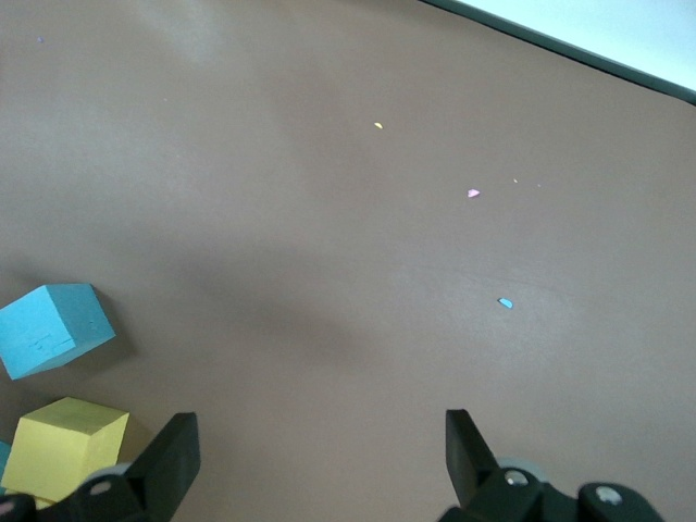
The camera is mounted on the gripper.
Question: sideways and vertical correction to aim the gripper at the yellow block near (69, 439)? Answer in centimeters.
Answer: left by 22.2; down by 10.8

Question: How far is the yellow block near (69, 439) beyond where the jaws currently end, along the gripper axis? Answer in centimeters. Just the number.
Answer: 17.3

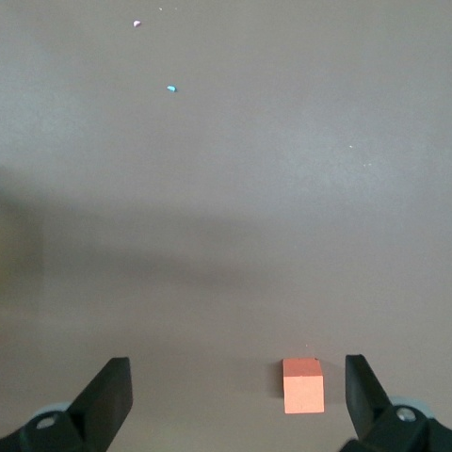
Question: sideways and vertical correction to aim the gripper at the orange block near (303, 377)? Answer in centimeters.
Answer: right by 7.6; down by 21.1

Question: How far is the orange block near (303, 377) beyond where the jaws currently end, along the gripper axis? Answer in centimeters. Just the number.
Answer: 36.5

